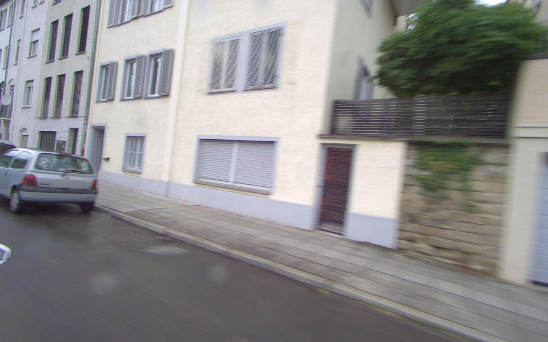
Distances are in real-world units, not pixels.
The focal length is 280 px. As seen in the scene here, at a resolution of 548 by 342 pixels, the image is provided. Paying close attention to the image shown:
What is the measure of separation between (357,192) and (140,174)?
9.06 m

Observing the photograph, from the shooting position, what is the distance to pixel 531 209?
17.4 ft

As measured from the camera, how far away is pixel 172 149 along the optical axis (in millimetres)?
10733

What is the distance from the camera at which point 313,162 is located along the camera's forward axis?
767 centimetres

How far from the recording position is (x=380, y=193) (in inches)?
265

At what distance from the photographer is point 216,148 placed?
975 centimetres

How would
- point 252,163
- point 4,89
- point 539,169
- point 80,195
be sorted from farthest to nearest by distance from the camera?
point 4,89 > point 252,163 > point 80,195 > point 539,169

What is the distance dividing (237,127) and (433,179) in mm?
5776

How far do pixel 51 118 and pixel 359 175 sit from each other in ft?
57.9

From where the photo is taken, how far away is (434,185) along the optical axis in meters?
6.14

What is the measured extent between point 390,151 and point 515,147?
2.29 meters

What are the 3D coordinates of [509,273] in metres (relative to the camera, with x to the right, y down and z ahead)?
(4.50, 1.75, 5.40)

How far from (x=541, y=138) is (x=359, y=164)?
340 centimetres

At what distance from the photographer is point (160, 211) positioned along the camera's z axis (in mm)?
8242

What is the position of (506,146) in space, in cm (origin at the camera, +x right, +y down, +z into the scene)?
(454, -62, 554)

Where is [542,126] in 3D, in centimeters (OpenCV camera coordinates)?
(497, -94, 525)

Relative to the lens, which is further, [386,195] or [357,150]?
[357,150]

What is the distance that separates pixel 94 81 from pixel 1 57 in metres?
16.2

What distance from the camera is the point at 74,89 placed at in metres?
15.0

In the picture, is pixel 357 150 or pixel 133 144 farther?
pixel 133 144

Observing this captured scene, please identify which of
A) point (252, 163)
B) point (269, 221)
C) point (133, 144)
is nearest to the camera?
point (269, 221)

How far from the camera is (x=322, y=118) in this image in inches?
299

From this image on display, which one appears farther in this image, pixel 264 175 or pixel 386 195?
pixel 264 175
